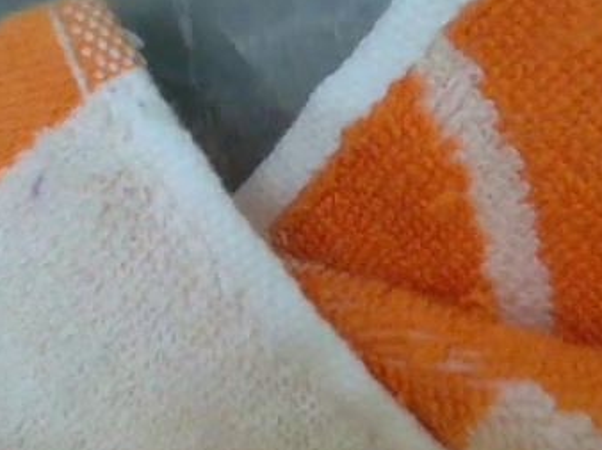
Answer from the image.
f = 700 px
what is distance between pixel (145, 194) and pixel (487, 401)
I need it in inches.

approximately 1.7 inches

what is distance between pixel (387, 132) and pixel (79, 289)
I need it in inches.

approximately 1.5 inches

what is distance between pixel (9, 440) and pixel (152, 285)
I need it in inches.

approximately 1.1 inches

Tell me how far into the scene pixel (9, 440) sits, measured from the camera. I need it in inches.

approximately 3.4 inches

